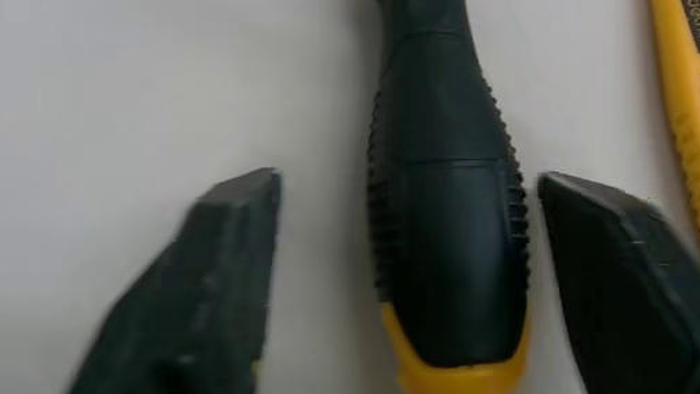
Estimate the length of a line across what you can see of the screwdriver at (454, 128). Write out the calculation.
Actual size ≈ 2.4 cm
Endpoints: (370, 131), (504, 127)
Apparent size = √((504 − 370)² + (131 − 127)²) = 134 px
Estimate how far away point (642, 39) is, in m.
0.117
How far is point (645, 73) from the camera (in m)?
0.114
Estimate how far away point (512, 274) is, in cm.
8.2
